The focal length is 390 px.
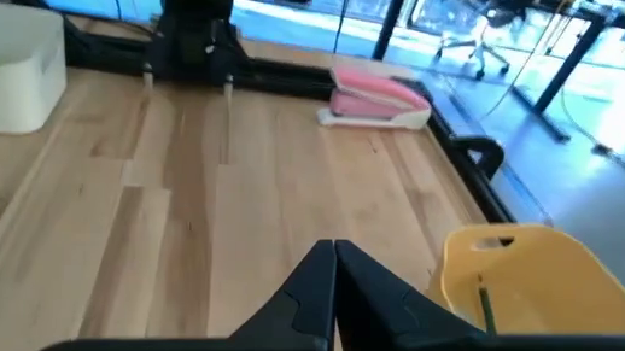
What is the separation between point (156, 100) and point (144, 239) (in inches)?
9.11

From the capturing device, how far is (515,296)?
0.38m

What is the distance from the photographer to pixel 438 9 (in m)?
3.21

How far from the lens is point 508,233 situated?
0.35 meters

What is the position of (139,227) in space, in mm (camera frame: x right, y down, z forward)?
(-156, 47, 345)

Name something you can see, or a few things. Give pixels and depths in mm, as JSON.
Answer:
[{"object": "yellow-orange bin", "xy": [545, 278], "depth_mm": 365}]

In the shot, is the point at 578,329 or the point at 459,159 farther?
the point at 459,159

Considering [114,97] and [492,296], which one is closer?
[492,296]

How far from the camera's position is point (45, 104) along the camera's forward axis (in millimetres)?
408

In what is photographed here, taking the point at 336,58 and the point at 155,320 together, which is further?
the point at 336,58

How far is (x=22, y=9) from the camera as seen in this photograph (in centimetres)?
42.9

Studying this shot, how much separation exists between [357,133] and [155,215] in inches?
12.00

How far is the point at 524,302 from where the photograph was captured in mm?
378

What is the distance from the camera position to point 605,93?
3823mm

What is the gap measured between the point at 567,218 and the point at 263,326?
2439 mm

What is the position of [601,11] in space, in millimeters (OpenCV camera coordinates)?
(1735, -985, 2418)

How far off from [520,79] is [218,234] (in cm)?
374.8

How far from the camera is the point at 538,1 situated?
2.18m
